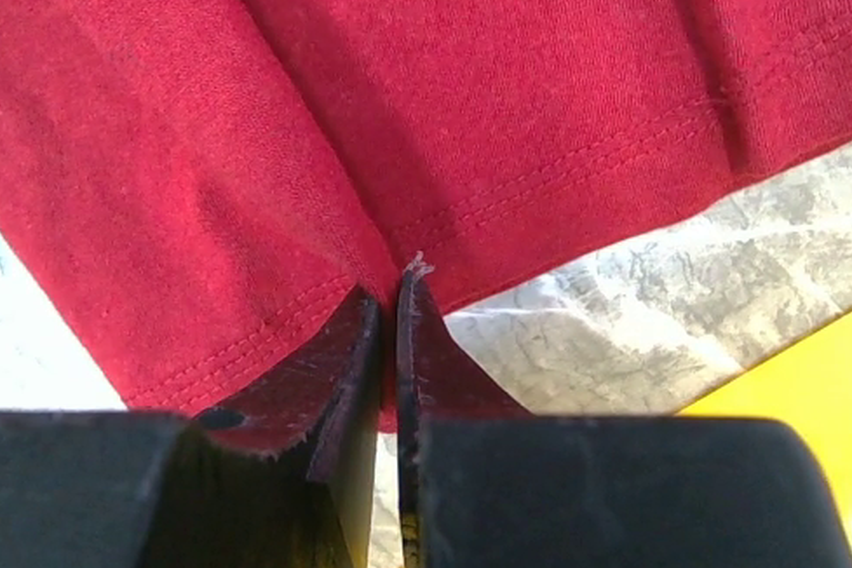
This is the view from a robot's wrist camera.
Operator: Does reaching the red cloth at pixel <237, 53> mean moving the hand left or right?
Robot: That's left.
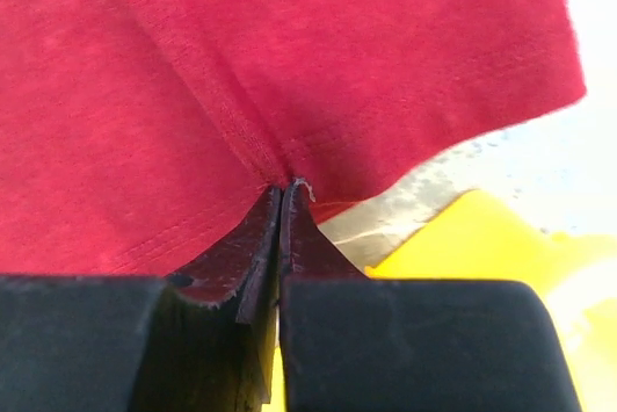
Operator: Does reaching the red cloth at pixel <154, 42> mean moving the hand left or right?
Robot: That's left.
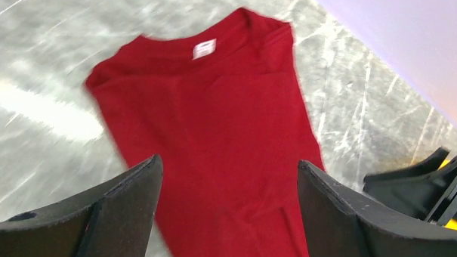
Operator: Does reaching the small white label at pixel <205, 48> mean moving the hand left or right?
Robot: That's left.
